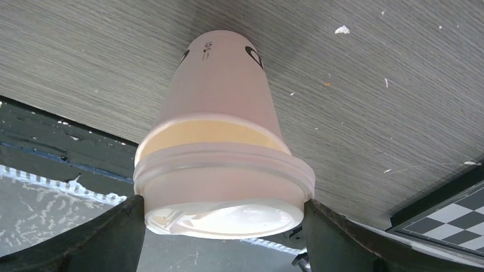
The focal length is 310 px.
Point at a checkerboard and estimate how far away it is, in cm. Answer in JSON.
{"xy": [482, 224], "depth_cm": 38.0}
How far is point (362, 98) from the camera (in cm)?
26.1
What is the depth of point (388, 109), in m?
0.270
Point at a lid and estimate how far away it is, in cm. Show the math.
Position in the image: (238, 217)
Edge pixels: (135, 190), (313, 190)
Apparent size = 313 - 135 = 178 px
Actual size ≈ 8.0 cm
Distance from the camera = focal length * actual size / apparent size = 310 * 8.0 / 178 = 13.9 cm
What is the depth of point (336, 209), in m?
0.401
